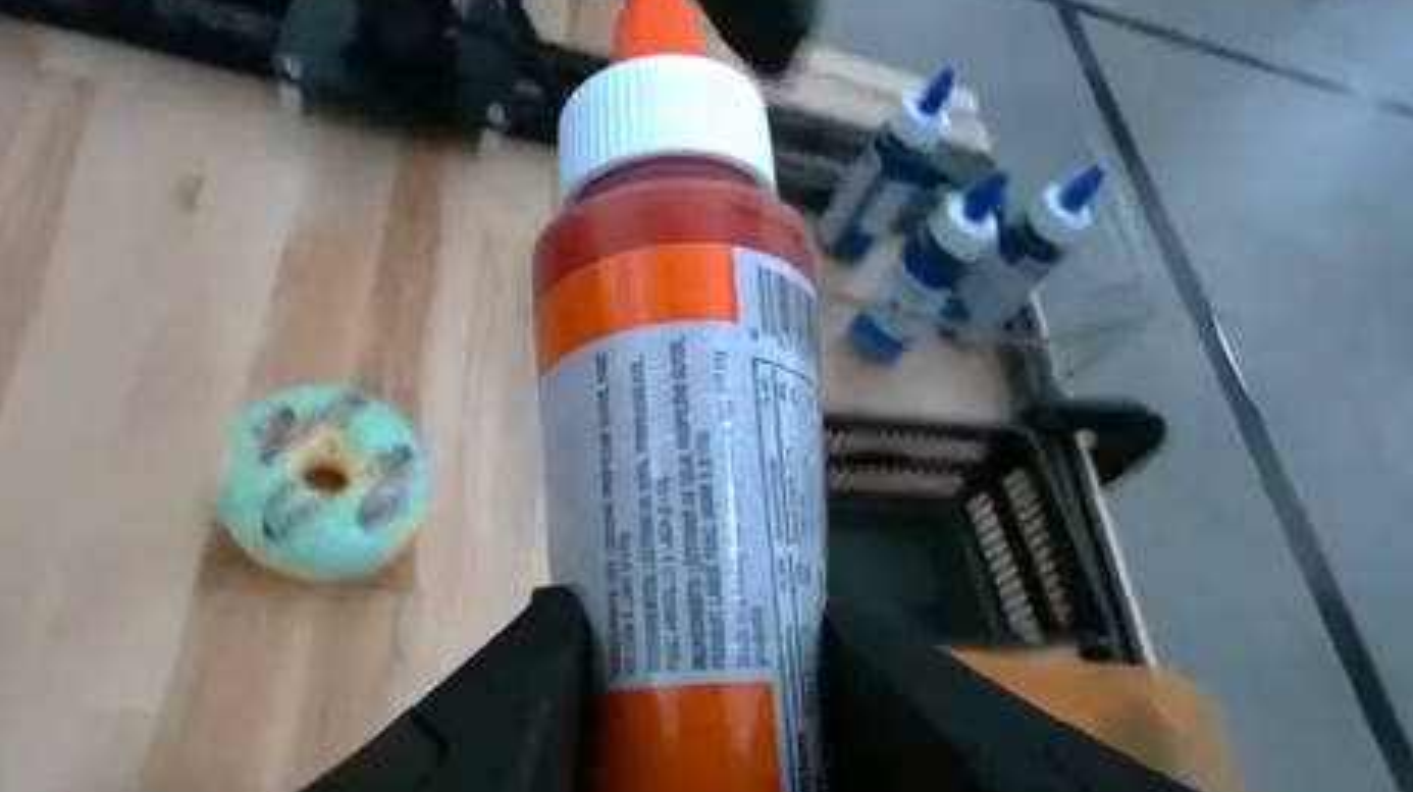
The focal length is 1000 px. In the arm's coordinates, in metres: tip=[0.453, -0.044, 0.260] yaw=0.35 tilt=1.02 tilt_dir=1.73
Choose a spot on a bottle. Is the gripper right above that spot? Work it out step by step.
Bottle: at (674, 252)
Going straight down, the gripper lands at: (705, 635)
Offset right in the image: about -0.012 m
Offset up in the image: about 0.031 m
Image right, in the arm's axes = (cos(yaw), sin(yaw)) = (cos(0.35), sin(0.35)) = (0.939, 0.343)
Image up, in the arm's axes = (-sin(yaw), cos(yaw)) = (-0.343, 0.939)
Move = offset right * image right + offset up * image up = -0.012 * (0.939, 0.343) + 0.031 * (-0.343, 0.939) = (-0.022, 0.025) m
New position = tip + move = (0.453, -0.044) + (-0.022, 0.025) = (0.431, -0.019) m
Distance to move = sqrt((-0.022)^2 + 0.025^2) = 0.033 m
Lined up (within 0.02 m)? 0.033 >= 0.02, so no
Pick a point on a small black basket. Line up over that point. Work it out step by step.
Small black basket: at (958, 558)
Going straight down, the gripper lands at: (705, 635)
Offset right in the image: about 0.249 m
Offset up in the image: about 0.206 m
Image right, in the arm's axes = (cos(yaw), sin(yaw)) = (cos(0.35), sin(0.35)) = (0.939, 0.343)
Image up, in the arm's axes = (-sin(yaw), cos(yaw)) = (-0.343, 0.939)
Move = offset right * image right + offset up * image up = 0.249 * (0.939, 0.343) + 0.206 * (-0.343, 0.939) = (0.163, 0.279) m
New position = tip + move = (0.453, -0.044) + (0.163, 0.279) = (0.616, 0.235) m
Distance to move = sqrt(0.163^2 + 0.279^2) = 0.323 m
Lined up before moving (within 0.02 m)? 0.323 >= 0.02, so no
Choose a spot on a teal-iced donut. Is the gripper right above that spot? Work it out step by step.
Teal-iced donut: at (325, 487)
Going straight down, the gripper lands at: (705, 635)
Offset right in the image: about -0.052 m
Offset up in the image: about 0.172 m
Image right, in the arm's axes = (cos(yaw), sin(yaw)) = (cos(0.35), sin(0.35)) = (0.939, 0.343)
Image up, in the arm's axes = (-sin(yaw), cos(yaw)) = (-0.343, 0.939)
Move = offset right * image right + offset up * image up = -0.052 * (0.939, 0.343) + 0.172 * (-0.343, 0.939) = (-0.108, 0.144) m
New position = tip + move = (0.453, -0.044) + (-0.108, 0.144) = (0.345, 0.100) m
Distance to move = sqrt((-0.108)^2 + 0.144^2) = 0.180 m
Lined up (within 0.02 m)? 0.180 >= 0.02, so no
